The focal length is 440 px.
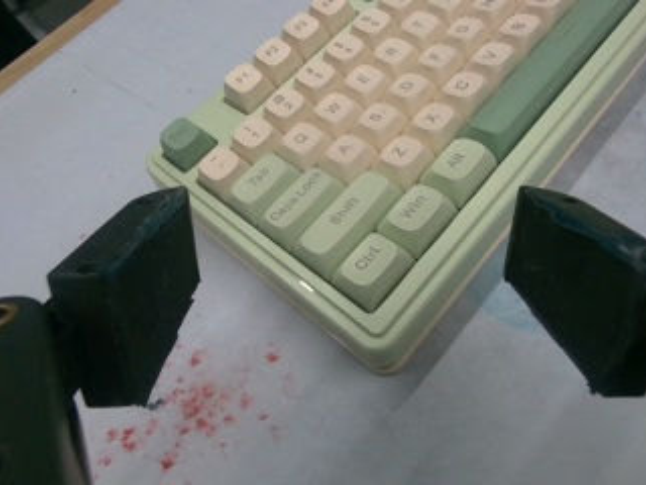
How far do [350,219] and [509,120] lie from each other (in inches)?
2.60

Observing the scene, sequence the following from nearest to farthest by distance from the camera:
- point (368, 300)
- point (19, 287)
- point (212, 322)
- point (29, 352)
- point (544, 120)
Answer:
point (29, 352) → point (368, 300) → point (544, 120) → point (212, 322) → point (19, 287)

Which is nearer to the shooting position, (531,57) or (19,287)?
(531,57)

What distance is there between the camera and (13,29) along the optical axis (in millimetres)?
1335

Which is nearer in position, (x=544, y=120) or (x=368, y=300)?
(x=368, y=300)

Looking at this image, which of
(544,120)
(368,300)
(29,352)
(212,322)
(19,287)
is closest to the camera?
(29,352)

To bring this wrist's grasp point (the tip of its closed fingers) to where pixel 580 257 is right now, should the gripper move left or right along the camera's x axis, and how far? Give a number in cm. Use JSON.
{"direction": "right", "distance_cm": 4.3}

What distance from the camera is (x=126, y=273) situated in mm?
77

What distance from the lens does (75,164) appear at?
10.43 inches

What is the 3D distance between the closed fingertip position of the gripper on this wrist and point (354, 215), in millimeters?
40

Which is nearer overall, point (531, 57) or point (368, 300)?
point (368, 300)

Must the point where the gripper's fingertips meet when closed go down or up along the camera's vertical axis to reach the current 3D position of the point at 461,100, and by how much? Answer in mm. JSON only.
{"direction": "up", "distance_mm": 48}

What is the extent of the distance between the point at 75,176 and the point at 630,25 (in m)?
0.28

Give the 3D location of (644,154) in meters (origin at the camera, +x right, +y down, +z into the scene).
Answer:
(0.120, -0.033, 0.160)

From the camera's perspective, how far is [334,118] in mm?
173

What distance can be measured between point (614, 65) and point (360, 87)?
96 millimetres

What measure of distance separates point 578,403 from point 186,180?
0.16 meters

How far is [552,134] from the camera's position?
0.15m

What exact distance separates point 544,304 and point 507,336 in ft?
0.17

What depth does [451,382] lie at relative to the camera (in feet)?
0.46

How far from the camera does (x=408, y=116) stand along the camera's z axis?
0.17 m

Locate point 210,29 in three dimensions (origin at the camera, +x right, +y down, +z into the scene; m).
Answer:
(-0.077, -0.147, 0.303)

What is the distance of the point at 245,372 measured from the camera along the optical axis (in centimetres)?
16.1

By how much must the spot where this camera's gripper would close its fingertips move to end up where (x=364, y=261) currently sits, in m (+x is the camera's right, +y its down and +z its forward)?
(0.007, 0.011, 0.030)

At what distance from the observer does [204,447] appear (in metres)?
0.15

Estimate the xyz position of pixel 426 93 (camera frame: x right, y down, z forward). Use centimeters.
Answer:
(4.0, -5.8, 17.0)

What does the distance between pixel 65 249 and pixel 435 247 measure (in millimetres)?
188
